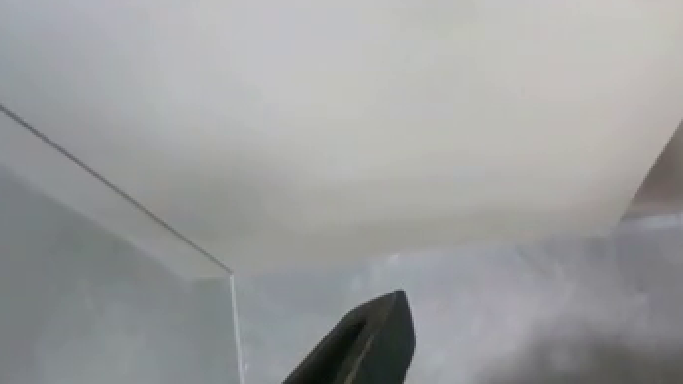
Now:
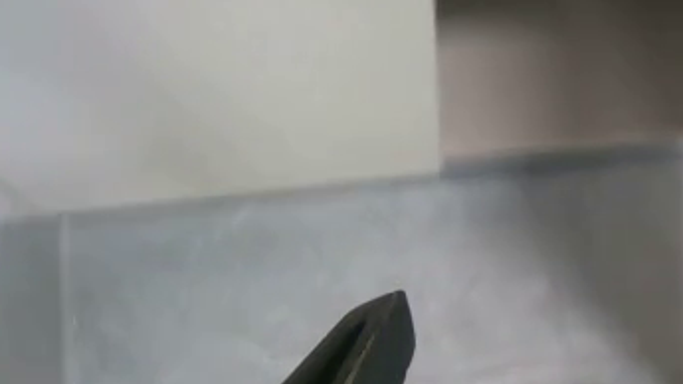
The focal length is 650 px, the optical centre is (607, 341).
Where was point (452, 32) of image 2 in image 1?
hidden
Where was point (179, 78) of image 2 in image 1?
[418, 182]
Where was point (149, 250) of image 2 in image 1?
[312, 299]
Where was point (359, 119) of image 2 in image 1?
[564, 198]
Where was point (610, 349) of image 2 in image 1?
out of view
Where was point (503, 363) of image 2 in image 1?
out of view
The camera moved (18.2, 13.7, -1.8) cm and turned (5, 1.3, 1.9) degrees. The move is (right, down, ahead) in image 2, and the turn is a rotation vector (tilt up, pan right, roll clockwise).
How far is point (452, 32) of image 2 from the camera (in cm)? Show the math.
Same point in image 1: hidden, so can't triangulate
Depth ≈ 77.4 cm
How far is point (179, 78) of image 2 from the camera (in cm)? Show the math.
Same point in image 1: (418, 182)
Lens distortion: small
Corrected for the turn = (418, 182) rotated by (-5, -1.3, -1.9) degrees = (401, 247)
Shift in x = 401 - 179 = 222 px
Pixels from centre = 401 - 607 = -206 px
Depth = (focal length · move right - pixels from centre · move ahead) / shift = (650 · 18.2 - (-206) · (-1.8)) / 222 = (11830 - 370.8) / 222 = 11459.2 / 222 = 51.6 cm
